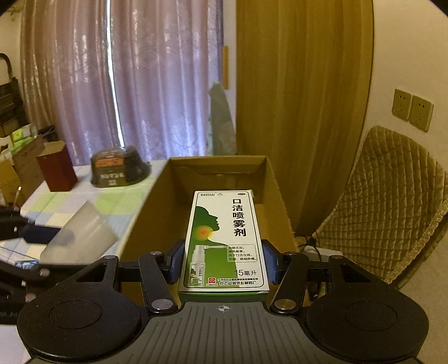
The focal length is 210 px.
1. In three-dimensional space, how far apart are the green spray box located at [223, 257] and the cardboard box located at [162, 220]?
They're about 28.1cm apart.
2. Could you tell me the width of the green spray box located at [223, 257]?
5.0cm or so.
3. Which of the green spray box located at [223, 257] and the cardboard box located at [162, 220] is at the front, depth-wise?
It looks like the green spray box is nearer.
